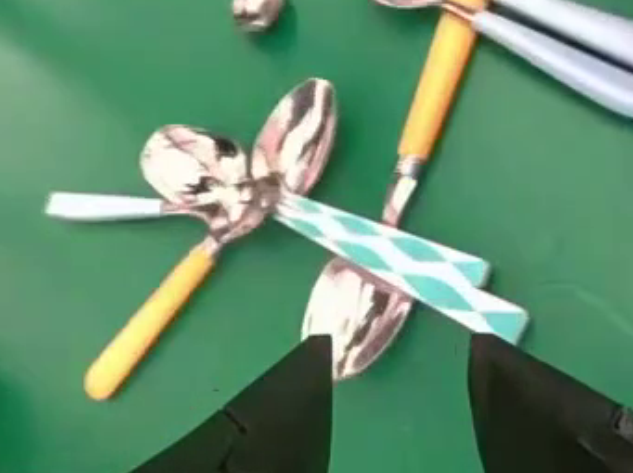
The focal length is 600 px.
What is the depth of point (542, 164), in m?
0.230
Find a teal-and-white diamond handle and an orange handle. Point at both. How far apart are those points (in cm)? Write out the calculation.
Teal-and-white diamond handle: at (405, 260), depth ≈ 23.2 cm
Orange handle: at (108, 371), depth ≈ 29.4 cm
Difference across the image ≈ 15.0 cm
Depth difference = 29.4 − 23.2 = 6.2 cm
Straight-line distance = √(difference across the image² + depth difference²) = √(15.0² + 6.2²) = 16.2 cm
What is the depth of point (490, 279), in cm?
23.0
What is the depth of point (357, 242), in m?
0.242
